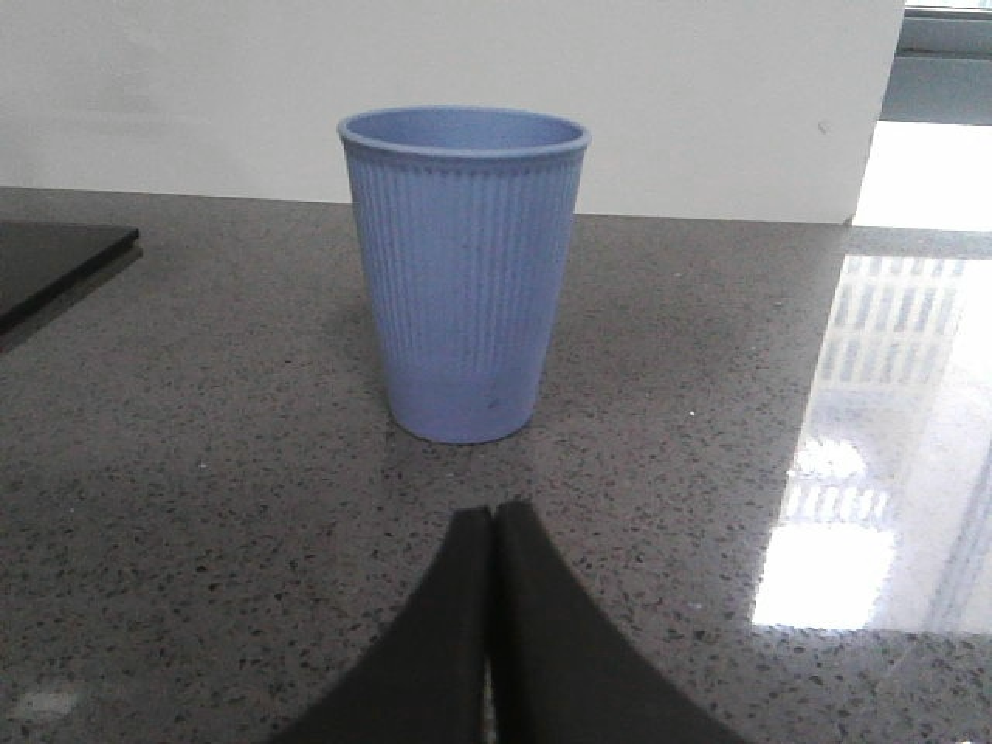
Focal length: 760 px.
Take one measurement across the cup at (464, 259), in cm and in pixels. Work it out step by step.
Physical span: about 12.2 cm
Edge pixels: (464, 107), (464, 444)
Span in pixels = 444 - 107 = 337 px
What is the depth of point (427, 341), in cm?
25.0
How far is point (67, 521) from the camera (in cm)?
23.0
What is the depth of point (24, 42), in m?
0.51
